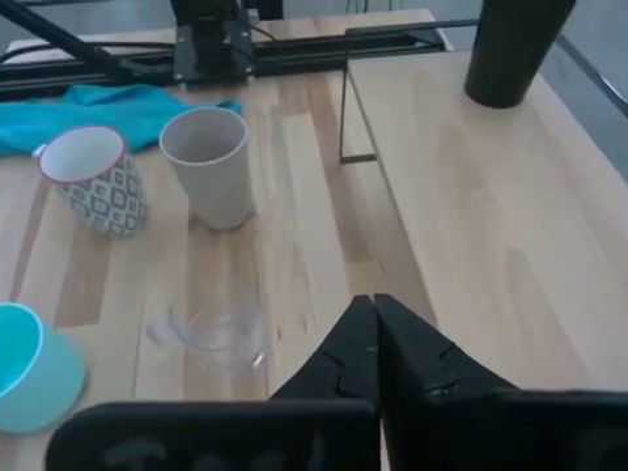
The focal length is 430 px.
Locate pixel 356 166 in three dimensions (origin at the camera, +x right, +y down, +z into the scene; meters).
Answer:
(0.058, -0.092, 0.572)

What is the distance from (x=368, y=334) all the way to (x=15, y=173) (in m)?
0.65

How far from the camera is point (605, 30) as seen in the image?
95.54 inches

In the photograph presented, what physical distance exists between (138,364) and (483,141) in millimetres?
386

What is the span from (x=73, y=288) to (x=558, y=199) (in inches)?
19.00

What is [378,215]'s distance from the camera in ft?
1.71

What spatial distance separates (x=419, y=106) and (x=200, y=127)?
0.749 ft

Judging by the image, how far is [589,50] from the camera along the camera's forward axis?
2.30 metres

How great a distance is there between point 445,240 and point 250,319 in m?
0.22

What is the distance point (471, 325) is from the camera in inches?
10.78

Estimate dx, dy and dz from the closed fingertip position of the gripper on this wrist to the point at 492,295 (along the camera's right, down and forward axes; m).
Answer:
(0.109, 0.022, 0.178)

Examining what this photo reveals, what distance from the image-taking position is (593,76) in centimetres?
212.9

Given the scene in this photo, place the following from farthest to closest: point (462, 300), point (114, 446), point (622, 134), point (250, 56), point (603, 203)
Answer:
point (622, 134)
point (250, 56)
point (603, 203)
point (462, 300)
point (114, 446)

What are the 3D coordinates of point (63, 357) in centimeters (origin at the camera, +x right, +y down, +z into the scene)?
(-21.4, 10.5, 36.5)

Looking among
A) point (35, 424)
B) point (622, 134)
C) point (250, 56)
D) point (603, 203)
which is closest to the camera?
point (603, 203)

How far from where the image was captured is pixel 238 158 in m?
0.42

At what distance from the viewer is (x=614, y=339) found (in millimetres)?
265

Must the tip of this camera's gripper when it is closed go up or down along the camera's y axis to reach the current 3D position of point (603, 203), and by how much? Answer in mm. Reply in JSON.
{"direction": "up", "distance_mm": 45}

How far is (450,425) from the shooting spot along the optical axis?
5.3 cm

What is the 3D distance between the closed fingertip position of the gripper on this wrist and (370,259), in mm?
377

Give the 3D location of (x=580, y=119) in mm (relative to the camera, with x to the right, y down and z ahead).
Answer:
(1244, -541, 1937)

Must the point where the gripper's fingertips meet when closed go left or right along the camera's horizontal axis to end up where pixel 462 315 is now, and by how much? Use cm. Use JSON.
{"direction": "right", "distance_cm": 8.5}

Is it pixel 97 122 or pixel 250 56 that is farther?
pixel 250 56

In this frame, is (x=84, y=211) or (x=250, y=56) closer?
(x=84, y=211)

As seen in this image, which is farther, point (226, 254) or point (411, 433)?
point (226, 254)

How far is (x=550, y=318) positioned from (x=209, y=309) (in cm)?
31.7

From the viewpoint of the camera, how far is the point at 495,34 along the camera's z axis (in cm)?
35.7
